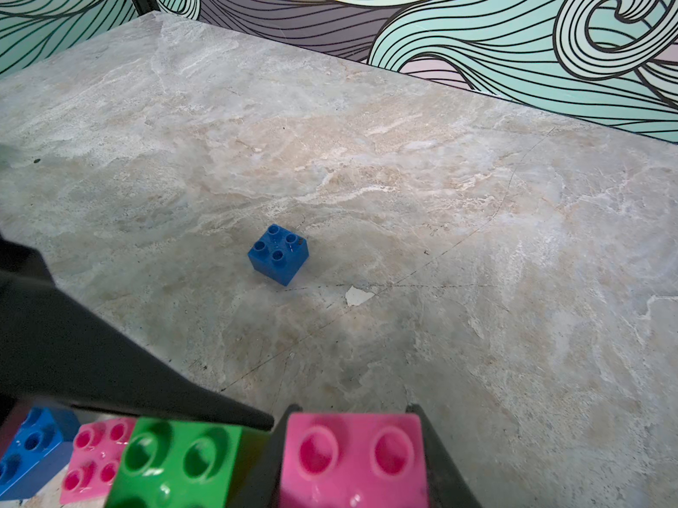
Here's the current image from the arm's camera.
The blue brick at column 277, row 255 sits 21.2 centimeters from the camera.
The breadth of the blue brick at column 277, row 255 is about 3.6 centimeters.
